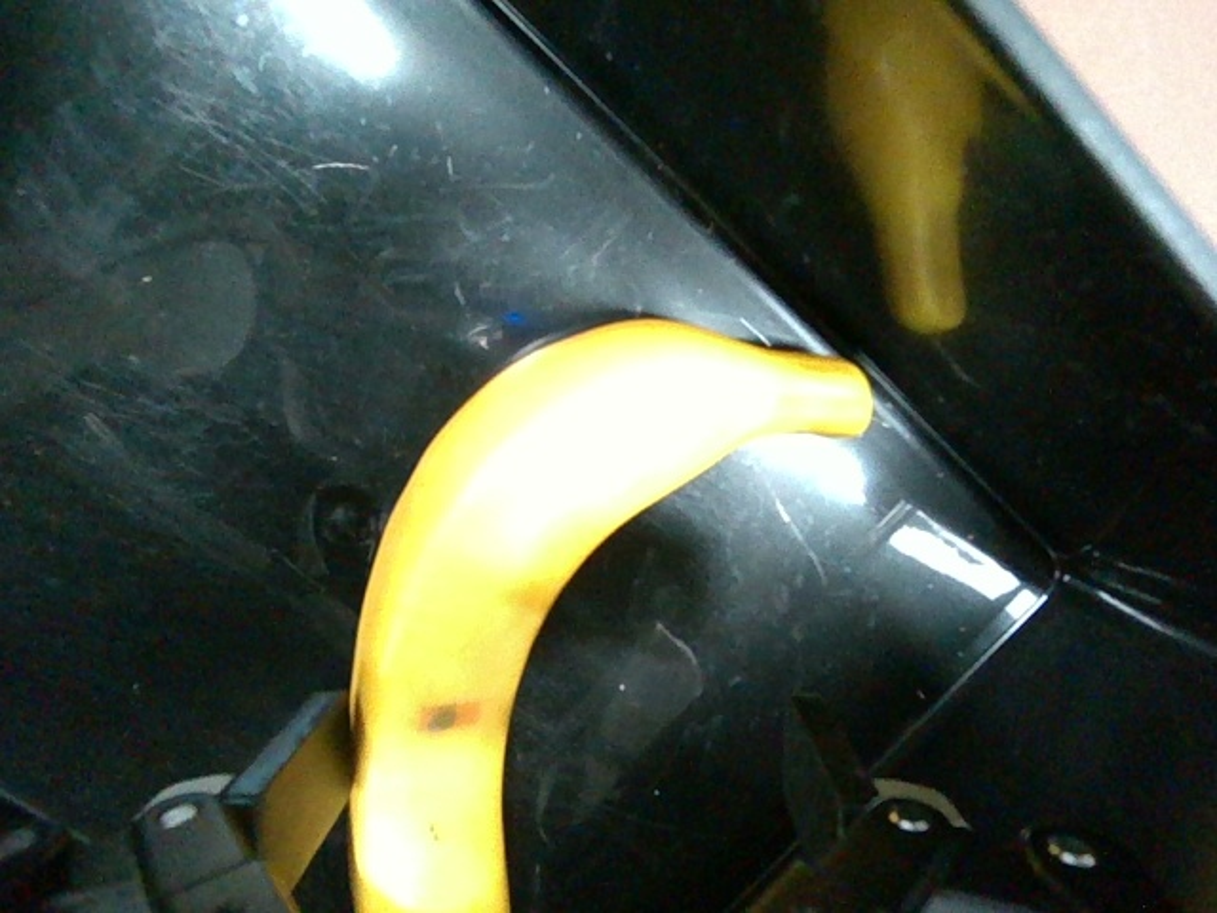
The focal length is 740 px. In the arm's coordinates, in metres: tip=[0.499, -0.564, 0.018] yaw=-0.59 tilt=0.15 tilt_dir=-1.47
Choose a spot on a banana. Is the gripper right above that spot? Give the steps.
Banana: pixel (495, 552)
Spot straight below the gripper: (564, 690)
Offset right in the picture ≈ -0.013 m
Offset up in the picture ≈ 0.049 m
Picture right, in the arm's axes = (cos(yaw), sin(yaw)) = (cos(-0.59), sin(-0.59)) = (0.831, -0.556)
Picture up, in the arm's axes = (-sin(yaw), cos(yaw)) = (0.556, 0.831)
Move = offset right * picture right + offset up * picture up = -0.013 * (0.831, -0.556) + 0.049 * (0.556, 0.831) = (0.016, 0.048) m
Goal = tip + move = (0.499, -0.564) + (0.016, 0.048) = (0.515, -0.516) m
Distance to move = sqrt(0.016^2 + 0.048^2) = 0.051 m
Lined up (within 0.02 m)? 0.051 >= 0.02, so no
